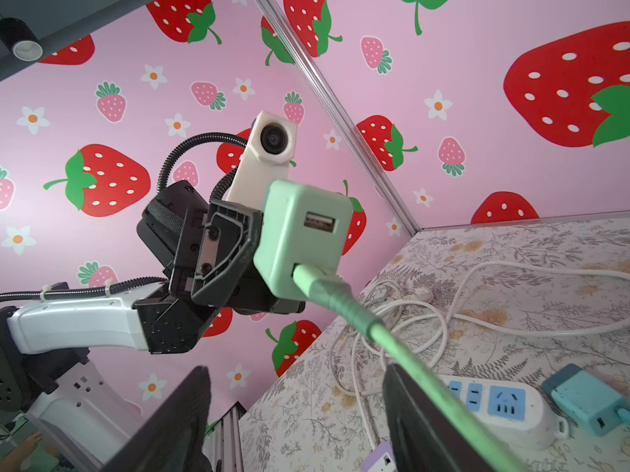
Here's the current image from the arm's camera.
The mint green plug located at (301, 233) is how far from the camera? Roughly is fine.
Answer: 10 centimeters.
What's the distance to pixel (206, 452) from the camera position? Roughly is fine.
Answer: 62 centimeters.
Give me the depth of pixel (215, 433). Roughly is fine.
Answer: 66 centimeters.
Which object, the teal-blue plug located at (582, 398) or pixel (596, 83), has more distance to the camera?
Answer: Pixel (596, 83).
